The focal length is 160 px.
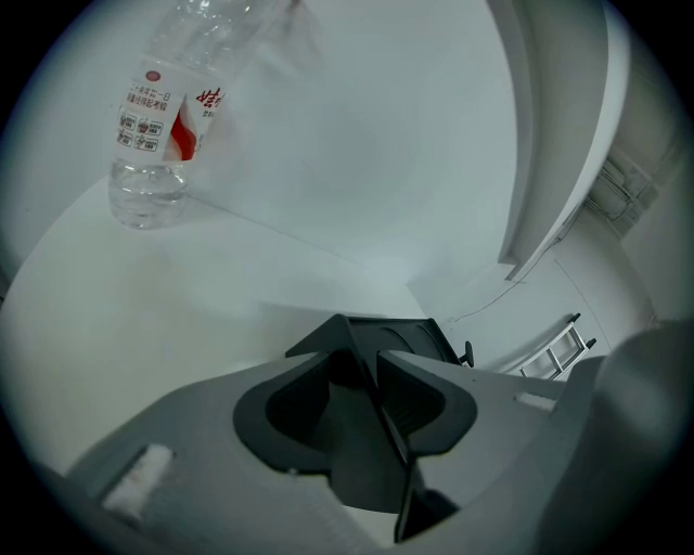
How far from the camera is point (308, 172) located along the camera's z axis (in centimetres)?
20.0

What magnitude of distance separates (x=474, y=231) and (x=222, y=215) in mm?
710

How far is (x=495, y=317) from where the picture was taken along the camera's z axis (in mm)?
1448

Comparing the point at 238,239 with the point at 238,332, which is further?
the point at 238,239

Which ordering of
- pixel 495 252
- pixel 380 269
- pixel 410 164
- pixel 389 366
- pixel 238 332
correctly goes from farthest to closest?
pixel 495 252, pixel 380 269, pixel 410 164, pixel 238 332, pixel 389 366

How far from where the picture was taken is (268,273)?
19.0cm

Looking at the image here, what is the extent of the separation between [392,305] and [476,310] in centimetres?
184.6

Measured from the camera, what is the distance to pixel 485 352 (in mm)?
1450

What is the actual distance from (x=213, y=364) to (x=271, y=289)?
0.330ft

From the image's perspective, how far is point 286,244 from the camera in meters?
0.25

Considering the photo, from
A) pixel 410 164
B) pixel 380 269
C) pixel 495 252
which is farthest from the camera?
pixel 495 252

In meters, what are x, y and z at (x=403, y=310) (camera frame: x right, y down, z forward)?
(0.156, 0.098, 0.439)

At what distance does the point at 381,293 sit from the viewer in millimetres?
403

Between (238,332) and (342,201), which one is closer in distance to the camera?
(238,332)

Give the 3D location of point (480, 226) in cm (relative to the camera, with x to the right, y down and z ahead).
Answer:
(48.2, -18.0, 48.7)

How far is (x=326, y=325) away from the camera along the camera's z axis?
115 mm

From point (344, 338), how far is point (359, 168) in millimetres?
233

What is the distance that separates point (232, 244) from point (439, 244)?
53.6 cm

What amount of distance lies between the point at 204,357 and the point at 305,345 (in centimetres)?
7.9

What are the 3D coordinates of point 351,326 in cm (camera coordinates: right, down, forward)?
(0.3, 3.5, 10.9)

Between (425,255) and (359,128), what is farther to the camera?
(425,255)

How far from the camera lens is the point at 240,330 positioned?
12.6 centimetres

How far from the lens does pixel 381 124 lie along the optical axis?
0.17 m
